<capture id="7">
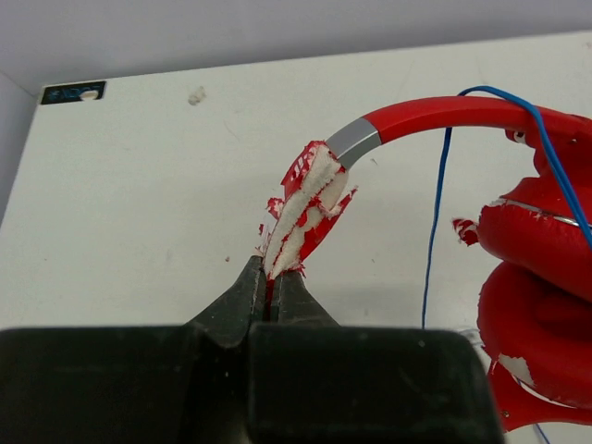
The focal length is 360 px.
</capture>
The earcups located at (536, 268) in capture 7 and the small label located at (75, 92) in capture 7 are 25.1in apart.
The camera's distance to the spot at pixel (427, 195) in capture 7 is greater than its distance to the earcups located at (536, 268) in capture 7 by 11.0in.
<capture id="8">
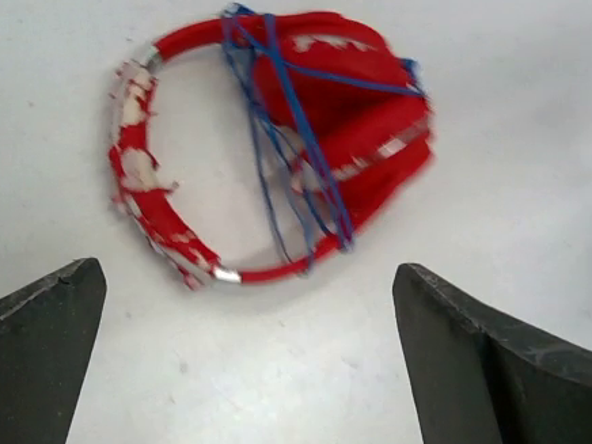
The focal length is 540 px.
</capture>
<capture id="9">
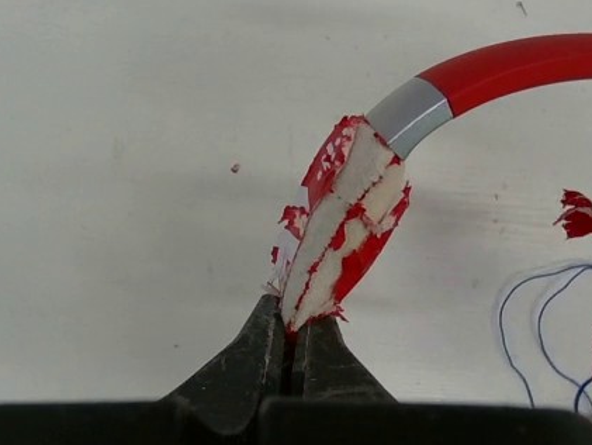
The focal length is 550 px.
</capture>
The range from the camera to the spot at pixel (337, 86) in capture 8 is 12.2in.
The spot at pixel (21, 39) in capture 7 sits 19.6in from the camera.
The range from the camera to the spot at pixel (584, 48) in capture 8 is 19.3in.
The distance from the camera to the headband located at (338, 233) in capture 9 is 4.5in.
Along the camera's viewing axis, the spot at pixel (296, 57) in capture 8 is 12.2in out.
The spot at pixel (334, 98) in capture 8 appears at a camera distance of 12.5in.
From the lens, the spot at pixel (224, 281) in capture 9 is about 13.7in away.
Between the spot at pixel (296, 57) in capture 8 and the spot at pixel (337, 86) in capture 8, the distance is 1.1in.
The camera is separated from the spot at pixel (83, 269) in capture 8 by 5.4in.
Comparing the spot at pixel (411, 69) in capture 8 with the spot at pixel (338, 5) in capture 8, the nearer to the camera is the spot at pixel (411, 69) in capture 8.
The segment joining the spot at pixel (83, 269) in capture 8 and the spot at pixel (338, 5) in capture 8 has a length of 13.1in.
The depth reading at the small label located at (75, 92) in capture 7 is 21.9in.
